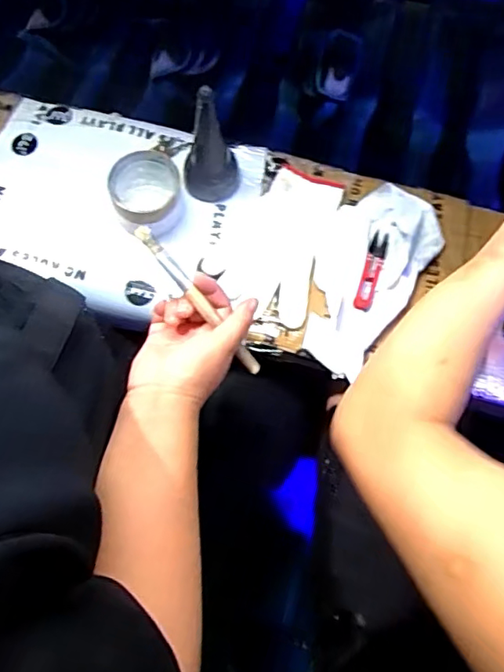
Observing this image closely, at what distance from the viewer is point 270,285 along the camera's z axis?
2.077 ft

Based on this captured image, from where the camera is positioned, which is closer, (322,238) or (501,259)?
(501,259)

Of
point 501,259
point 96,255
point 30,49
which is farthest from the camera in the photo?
point 30,49

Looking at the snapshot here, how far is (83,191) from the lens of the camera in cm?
66.1

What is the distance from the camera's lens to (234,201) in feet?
2.180

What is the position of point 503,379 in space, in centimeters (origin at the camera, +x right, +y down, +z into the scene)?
(27.8, 4.7, 62.7)

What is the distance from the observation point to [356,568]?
630mm

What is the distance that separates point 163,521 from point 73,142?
1.633ft

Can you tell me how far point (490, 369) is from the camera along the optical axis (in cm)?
63.1

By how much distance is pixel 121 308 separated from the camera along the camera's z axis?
618mm

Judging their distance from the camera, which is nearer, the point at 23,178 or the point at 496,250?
the point at 496,250

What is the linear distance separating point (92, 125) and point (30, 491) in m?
0.551

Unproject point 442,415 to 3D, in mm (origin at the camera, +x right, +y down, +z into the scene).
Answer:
(135, 56, 402)

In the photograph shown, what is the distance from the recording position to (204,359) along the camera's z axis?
1.441 ft

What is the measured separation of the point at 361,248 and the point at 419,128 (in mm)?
258

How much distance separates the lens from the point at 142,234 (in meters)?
0.466

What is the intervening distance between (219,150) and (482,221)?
332 mm

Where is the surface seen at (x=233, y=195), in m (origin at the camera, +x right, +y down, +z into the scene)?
(-0.023, -0.171, 0.663)

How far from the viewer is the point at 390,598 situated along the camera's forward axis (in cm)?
59.5

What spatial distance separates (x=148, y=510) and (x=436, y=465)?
200 mm

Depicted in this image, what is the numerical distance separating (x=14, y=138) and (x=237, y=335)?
1.431ft

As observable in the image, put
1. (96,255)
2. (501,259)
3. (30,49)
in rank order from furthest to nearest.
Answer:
1. (30,49)
2. (96,255)
3. (501,259)

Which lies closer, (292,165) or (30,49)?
(292,165)
